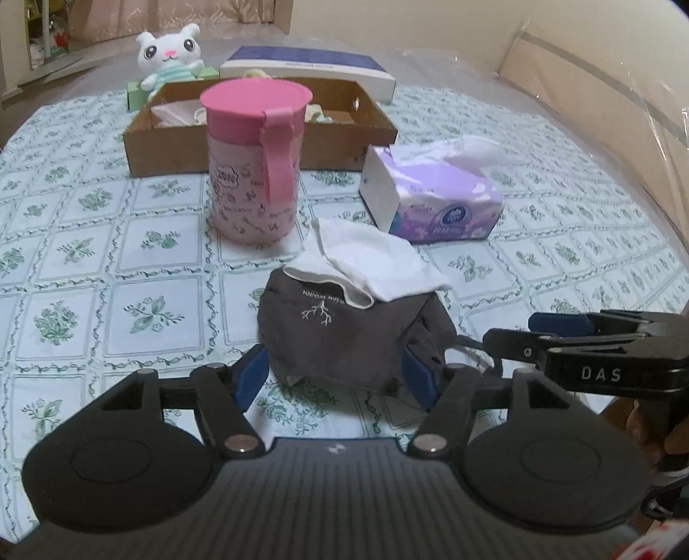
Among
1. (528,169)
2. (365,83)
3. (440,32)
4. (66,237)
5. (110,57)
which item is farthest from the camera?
(440,32)

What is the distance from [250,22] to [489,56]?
4.765ft

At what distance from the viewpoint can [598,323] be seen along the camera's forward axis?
177 millimetres

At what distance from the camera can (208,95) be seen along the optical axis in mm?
217

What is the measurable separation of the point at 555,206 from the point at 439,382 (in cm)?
52.7

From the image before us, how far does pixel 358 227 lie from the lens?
0.965 ft

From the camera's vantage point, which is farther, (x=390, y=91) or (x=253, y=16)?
(x=253, y=16)

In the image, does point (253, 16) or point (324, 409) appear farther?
point (253, 16)

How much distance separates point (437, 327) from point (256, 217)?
0.181 meters

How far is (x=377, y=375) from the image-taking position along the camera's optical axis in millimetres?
184

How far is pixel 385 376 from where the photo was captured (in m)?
0.186

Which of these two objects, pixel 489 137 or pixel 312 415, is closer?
pixel 312 415

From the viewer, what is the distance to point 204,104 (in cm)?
20.4

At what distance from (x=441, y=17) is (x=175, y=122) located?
5.061ft

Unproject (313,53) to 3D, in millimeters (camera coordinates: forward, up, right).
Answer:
(663, 545, -57)

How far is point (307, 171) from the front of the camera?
1.281 ft

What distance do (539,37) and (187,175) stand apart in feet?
6.301

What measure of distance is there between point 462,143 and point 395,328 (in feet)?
0.749

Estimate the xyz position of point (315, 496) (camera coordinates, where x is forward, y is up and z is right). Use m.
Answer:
(0.045, -0.038, -0.003)

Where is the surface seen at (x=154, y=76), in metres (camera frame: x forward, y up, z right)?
(0.426, 0.351, -0.325)

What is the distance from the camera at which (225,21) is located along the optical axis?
1.476m

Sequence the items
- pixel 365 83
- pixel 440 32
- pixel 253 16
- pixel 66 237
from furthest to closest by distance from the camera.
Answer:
pixel 253 16, pixel 440 32, pixel 365 83, pixel 66 237

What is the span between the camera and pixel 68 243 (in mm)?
252
